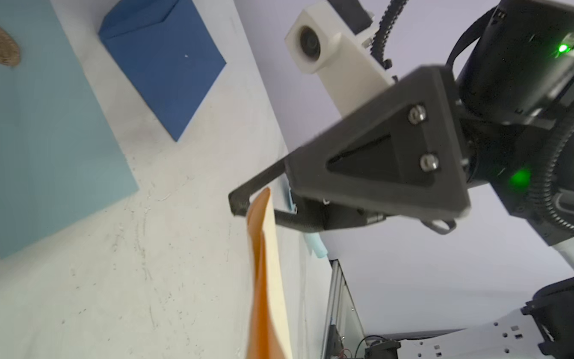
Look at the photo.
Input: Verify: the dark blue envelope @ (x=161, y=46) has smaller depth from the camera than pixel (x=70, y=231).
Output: No
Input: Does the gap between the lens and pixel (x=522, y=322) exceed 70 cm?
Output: No
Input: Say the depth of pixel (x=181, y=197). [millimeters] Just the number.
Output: 294
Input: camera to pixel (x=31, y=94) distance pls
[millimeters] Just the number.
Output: 184
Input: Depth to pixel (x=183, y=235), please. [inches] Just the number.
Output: 11.1
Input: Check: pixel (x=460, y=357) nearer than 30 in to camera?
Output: Yes
